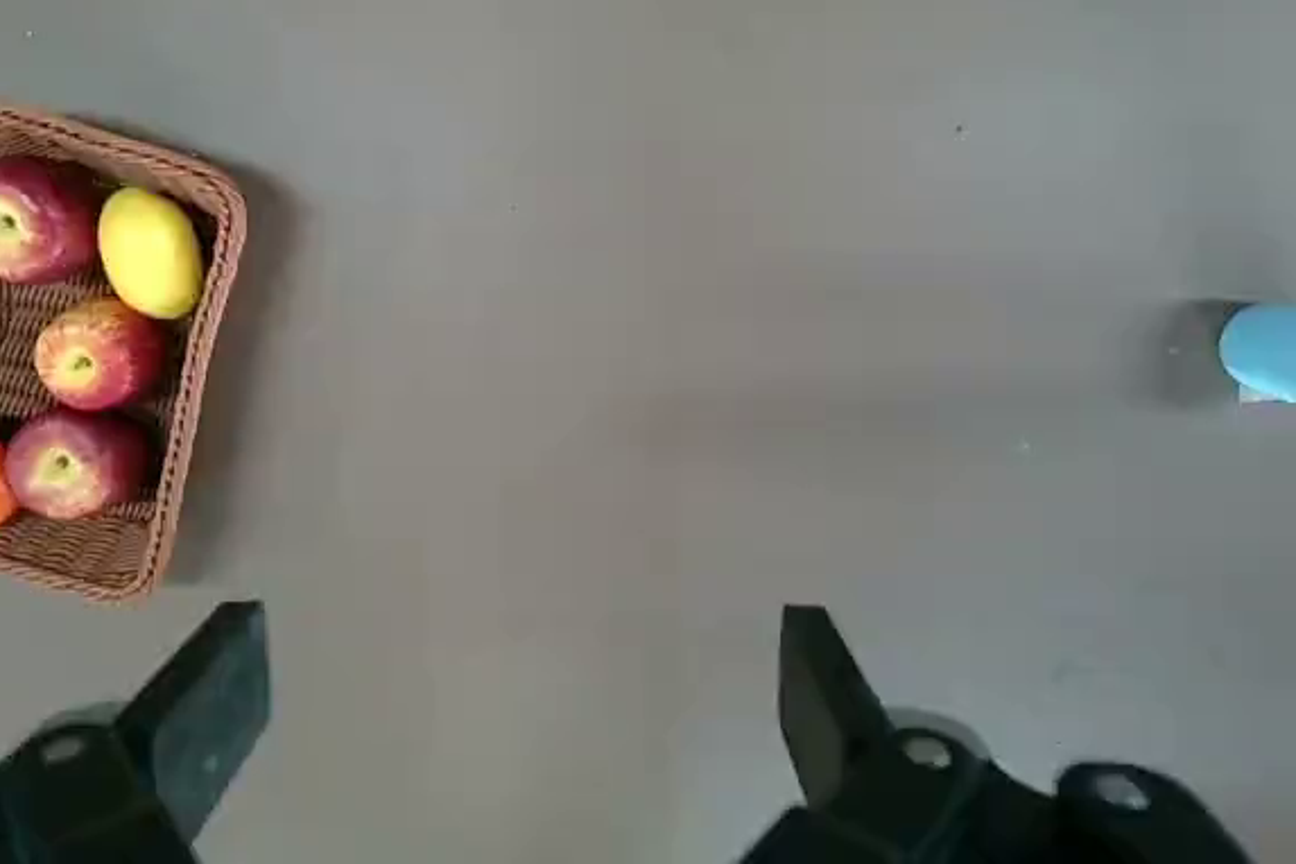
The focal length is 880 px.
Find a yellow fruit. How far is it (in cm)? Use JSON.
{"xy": [152, 252], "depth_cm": 54.9}
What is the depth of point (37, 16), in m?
0.583
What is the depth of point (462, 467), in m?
0.624
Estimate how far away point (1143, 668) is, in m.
0.638
